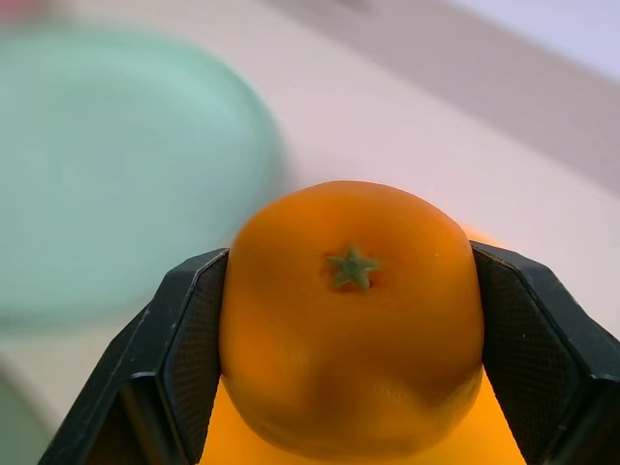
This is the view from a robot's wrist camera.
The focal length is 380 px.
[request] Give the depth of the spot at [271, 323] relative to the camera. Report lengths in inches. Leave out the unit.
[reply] 3
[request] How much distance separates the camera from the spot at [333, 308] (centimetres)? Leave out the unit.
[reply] 8
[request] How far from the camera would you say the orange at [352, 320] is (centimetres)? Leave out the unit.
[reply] 7
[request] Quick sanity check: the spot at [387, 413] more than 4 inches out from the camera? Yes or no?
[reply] No.
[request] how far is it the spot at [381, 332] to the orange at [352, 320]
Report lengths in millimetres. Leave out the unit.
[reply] 6
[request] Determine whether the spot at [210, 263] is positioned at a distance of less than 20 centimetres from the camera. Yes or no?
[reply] Yes.
